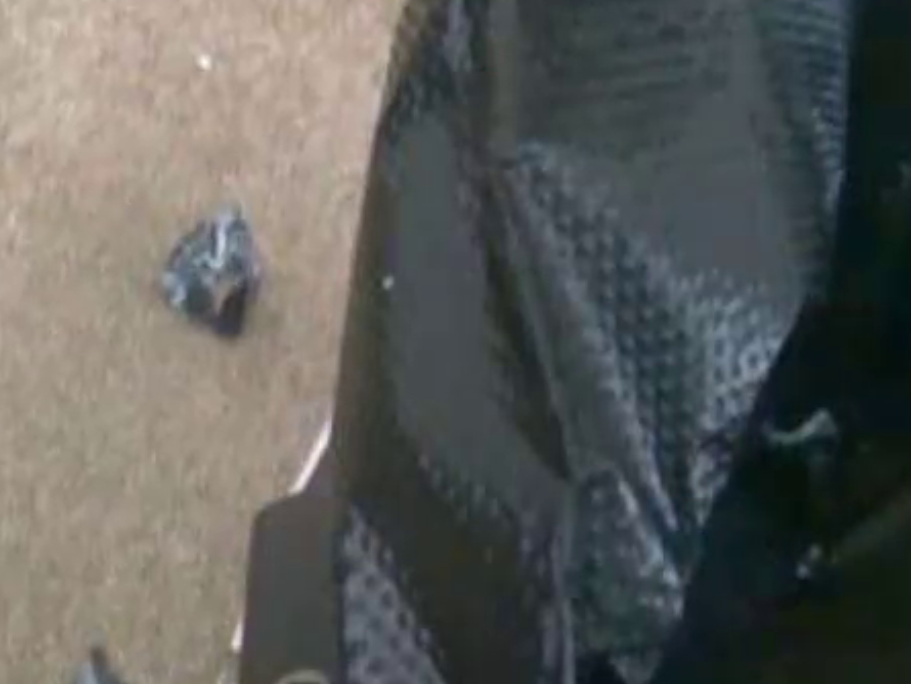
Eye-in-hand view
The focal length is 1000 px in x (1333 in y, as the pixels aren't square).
Width-wise, the small scrap comes in at 39 millimetres.
Seen from the camera, the small scrap lies at a depth of 443 millimetres.
